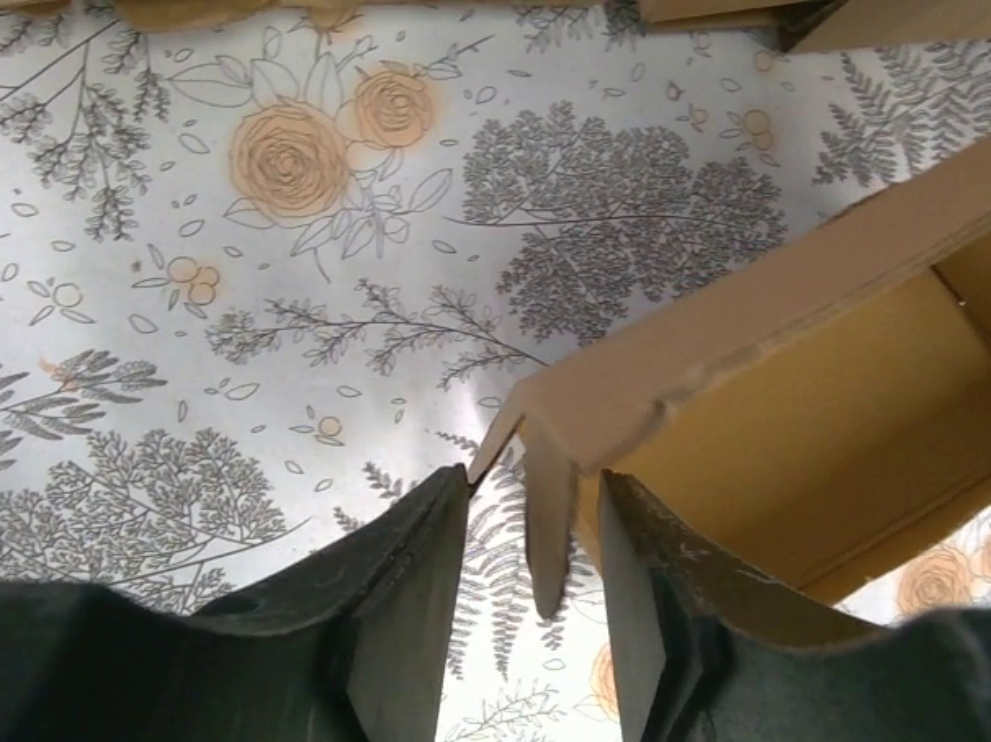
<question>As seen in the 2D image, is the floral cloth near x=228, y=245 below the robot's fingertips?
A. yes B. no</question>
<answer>B.</answer>
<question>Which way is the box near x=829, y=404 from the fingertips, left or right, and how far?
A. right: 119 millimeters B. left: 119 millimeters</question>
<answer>A.</answer>
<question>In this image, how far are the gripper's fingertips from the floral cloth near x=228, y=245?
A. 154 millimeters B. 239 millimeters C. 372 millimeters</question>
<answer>A.</answer>
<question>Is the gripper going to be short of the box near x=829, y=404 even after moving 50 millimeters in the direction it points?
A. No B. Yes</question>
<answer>B.</answer>
